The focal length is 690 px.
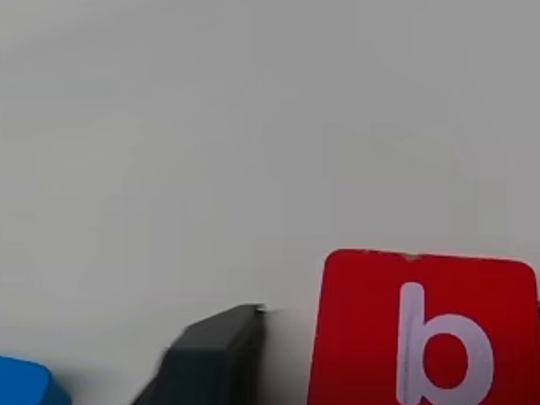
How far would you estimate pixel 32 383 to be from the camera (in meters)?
0.097

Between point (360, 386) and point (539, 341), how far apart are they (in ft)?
0.085

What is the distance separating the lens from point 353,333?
9.4cm

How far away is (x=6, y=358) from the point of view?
10.0 cm

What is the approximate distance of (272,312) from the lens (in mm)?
112

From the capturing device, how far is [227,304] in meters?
0.113

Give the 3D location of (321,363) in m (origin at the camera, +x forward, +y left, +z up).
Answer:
(0.092, -0.007, -0.022)

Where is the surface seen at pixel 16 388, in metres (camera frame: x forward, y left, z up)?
(0.097, 0.035, -0.026)

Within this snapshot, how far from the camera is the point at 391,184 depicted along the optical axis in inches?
4.99

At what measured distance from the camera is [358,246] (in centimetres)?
11.9

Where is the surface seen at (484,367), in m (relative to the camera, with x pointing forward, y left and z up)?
(0.090, -0.029, -0.022)

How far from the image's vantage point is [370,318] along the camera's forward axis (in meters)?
0.095

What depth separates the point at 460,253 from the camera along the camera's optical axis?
0.117 m
